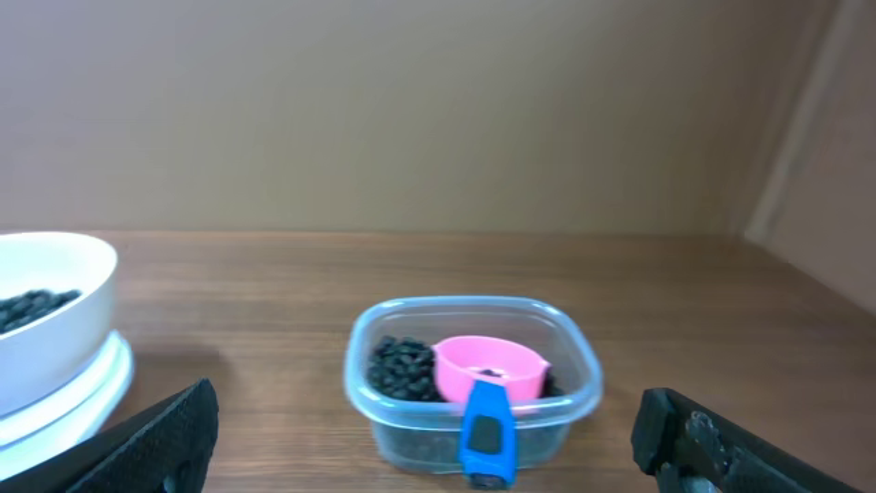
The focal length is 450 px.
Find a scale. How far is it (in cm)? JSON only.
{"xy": [62, 419], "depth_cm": 28.1}
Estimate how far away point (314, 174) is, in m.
0.59
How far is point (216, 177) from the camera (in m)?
0.58
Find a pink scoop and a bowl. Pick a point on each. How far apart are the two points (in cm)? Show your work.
Pink scoop: at (470, 355), depth ≈ 33.1 cm
Bowl: at (59, 262), depth ≈ 34.9 cm
Offset in the image plane ≈ 33.2 cm
Depth offset = 34.9 − 33.1 = 1.8 cm
Total distance = √(offset in the image plane² + depth offset²) = √(33.2² + 1.8²) = 33.2 cm
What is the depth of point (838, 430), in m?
0.34
